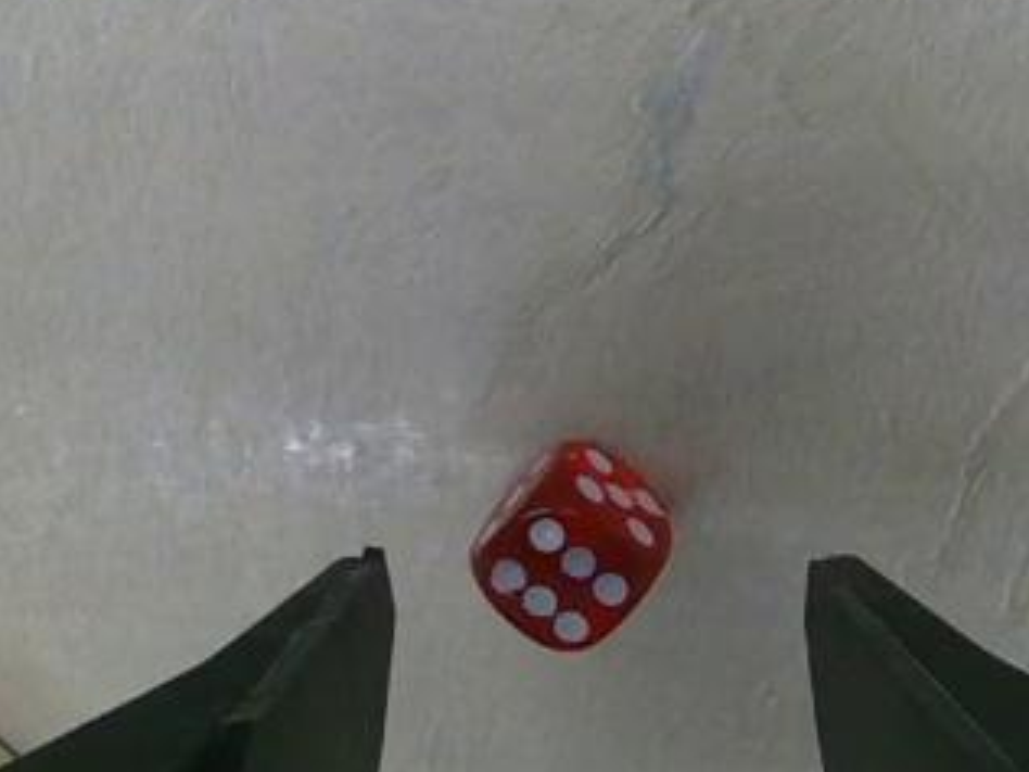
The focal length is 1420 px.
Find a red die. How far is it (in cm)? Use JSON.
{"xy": [571, 552], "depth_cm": 15.9}
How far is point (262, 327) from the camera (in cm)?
17.4
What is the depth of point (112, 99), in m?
0.169
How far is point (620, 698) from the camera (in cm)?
18.3
